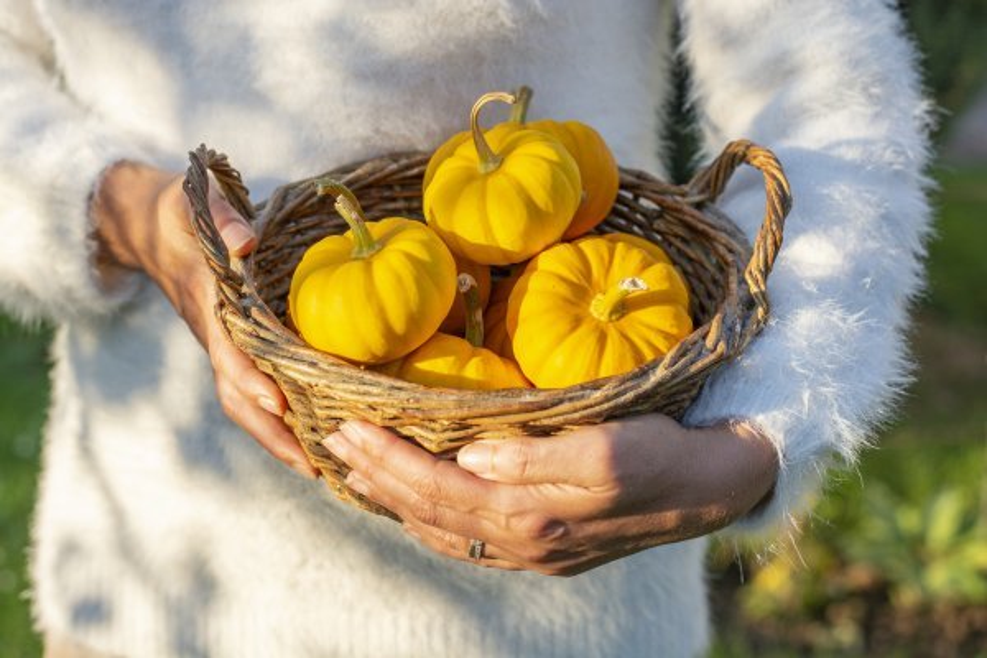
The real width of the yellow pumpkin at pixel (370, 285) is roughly 7.3 centimetres.
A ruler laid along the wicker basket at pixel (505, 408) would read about 23.4 centimetres.
